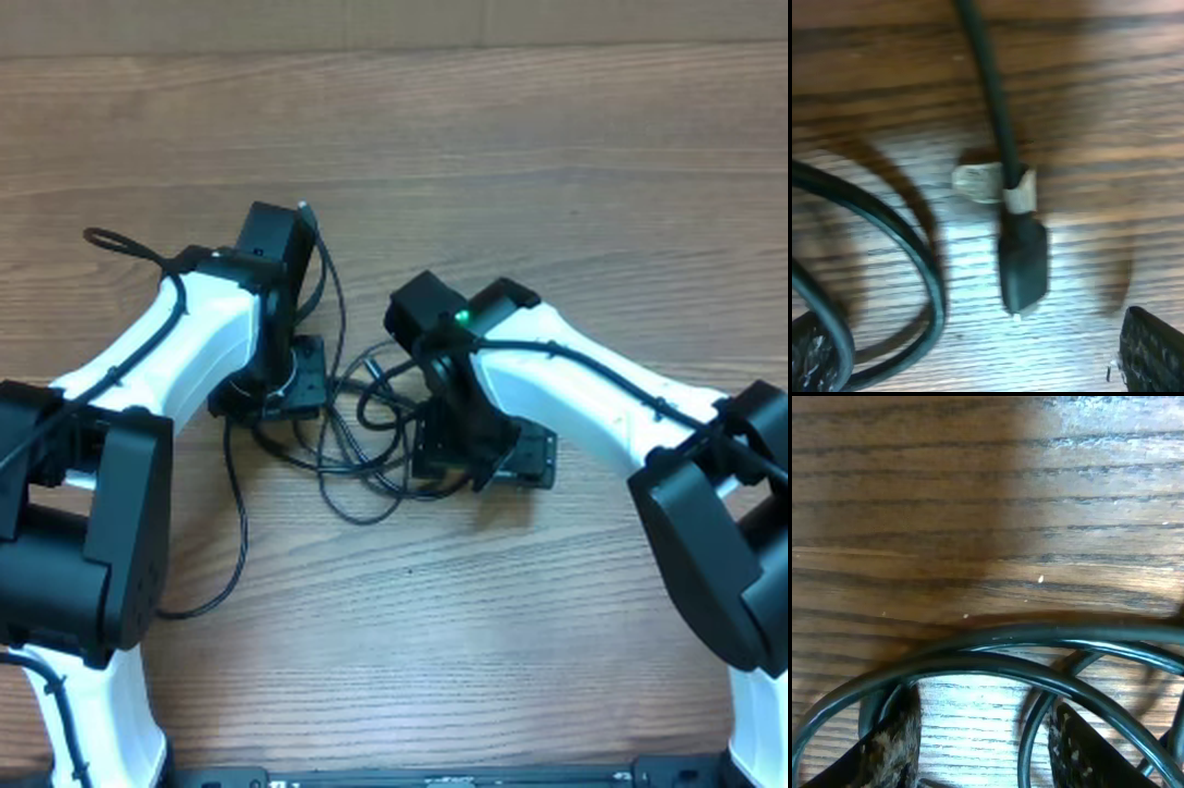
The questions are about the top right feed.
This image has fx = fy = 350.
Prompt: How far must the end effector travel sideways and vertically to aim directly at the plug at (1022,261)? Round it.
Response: 0.01 meters to the right, 0.02 meters up

